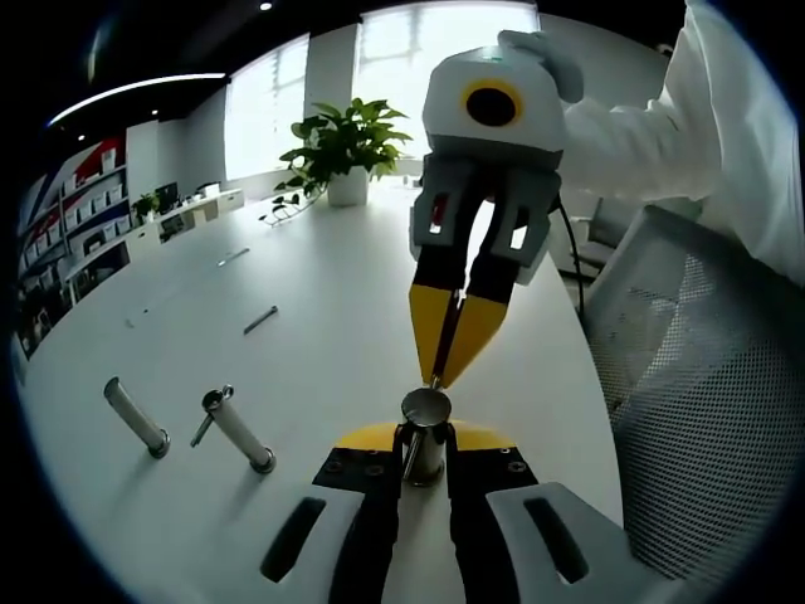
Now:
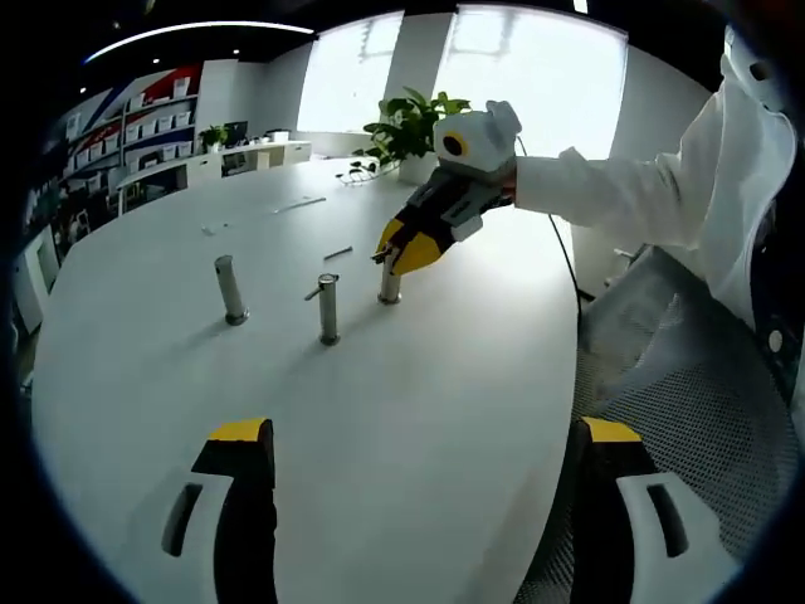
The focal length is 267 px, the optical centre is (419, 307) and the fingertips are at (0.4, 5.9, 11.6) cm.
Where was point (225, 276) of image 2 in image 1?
[120, 404]
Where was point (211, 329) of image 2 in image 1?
[135, 467]
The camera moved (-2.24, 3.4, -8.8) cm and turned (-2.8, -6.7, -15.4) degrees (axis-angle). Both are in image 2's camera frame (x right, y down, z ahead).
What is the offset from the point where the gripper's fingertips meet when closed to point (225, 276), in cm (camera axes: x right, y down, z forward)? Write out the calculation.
In image 1: (120, 404)
Lens distortion: too large to triangulate
Depth ≈ 18.6 cm
Right of the camera ≈ -16.9 cm
Down from the camera ≈ -2.7 cm
From the fingertips = (right, down, depth) − fingertips = (-16.9, -2.7, 18.6) − (0.4, 5.9, 11.6) = (-17.3, -8.6, 7.0) cm
Between the fingers? no
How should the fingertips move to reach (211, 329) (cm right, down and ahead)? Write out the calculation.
In image 1: (135, 467)
Lens distortion: too large to triangulate
Depth ≈ 20.0 cm
Right of the camera ≈ -20.1 cm
Down from the camera ≈ 2.1 cm
From the fingertips = (right, down, depth) − fingertips = (-20.1, 2.1, 20.0) − (0.4, 5.9, 11.6) = (-20.5, -3.8, 8.4) cm
Between the fingers? no
